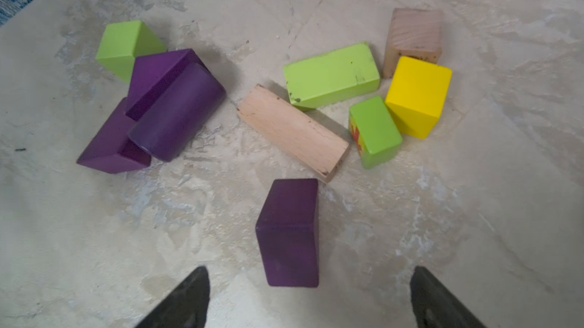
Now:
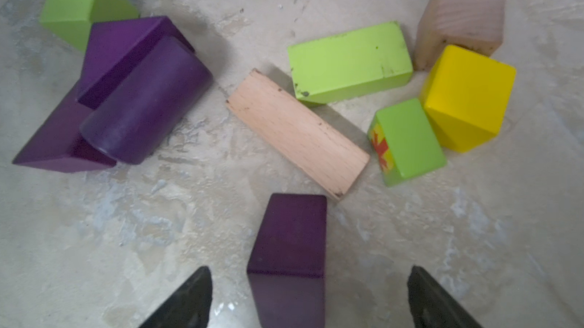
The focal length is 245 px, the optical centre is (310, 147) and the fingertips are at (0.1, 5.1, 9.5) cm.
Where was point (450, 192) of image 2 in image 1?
[415, 170]
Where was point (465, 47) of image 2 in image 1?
[415, 57]
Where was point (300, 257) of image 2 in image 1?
[296, 218]
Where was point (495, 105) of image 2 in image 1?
[437, 97]
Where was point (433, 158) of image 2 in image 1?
[394, 139]
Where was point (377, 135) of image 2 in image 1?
[353, 126]
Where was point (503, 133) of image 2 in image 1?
[455, 122]
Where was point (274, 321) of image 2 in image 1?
[278, 277]
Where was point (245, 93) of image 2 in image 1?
[251, 102]
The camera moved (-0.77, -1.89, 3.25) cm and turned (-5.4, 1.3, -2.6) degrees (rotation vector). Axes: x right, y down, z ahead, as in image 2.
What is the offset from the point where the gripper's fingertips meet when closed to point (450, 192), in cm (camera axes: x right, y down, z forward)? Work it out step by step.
Same point in image 1: (415, 170)
Lens distortion: small
With the camera's turn undone = (415, 170) rotated by (5.4, -1.3, 2.6) degrees = (407, 151)
Parallax in x = 407 - 450 = -43 px
Pixels from centre = 407 - 310 = 97 px
Depth = (focal length × move right - pixels from centre × move ahead) / parallax = (245 × (-0.77) - 97 × 3.25) / (-43) = (-188.65 - 315.25) / (-43) = -503.9 / (-43) = 11.7 cm
Right of the camera = (x - centre x) × depth / focal length = (450 - 310) × 11.7 / 245 = 6.7 cm
Down from the camera = (y - centre y) × depth / focal length = (192 - 147) × 11.7 / 245 = 2.1 cm
Offset = (right, down, depth) - fingertips = (6.7, 2.1, 11.7) - (0.1, 5.1, 9.5) = (6.6, -3.0, 2.2) cm
Between the fingers? no
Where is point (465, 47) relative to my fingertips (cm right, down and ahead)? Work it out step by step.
Same point in image 1: (415, 57)
Lens distortion: small
With the camera's turn undone = (415, 57) rotated by (5.4, -1.3, 2.6) degrees = (417, 36)
Parallax in x = 417 - 465 = -48 px
Pixels from centre = 417 - 310 = 107 px
Depth = (focal length × move right - pixels from centre × move ahead) / parallax = (245 × (-0.77) - 107 × 3.25) / (-48) = (-188.65 - 347.75) / (-48) = -536.4 / (-48) = 11.2 cm
Right of the camera ≈ 7.1 cm
Down from the camera ≈ -4.2 cm
Offset = (right, down, depth) - fingertips = (7.1, -4.2, 11.2) - (0.1, 5.1, 9.5) = (7.0, -9.3, 1.7) cm
Between the fingers? no
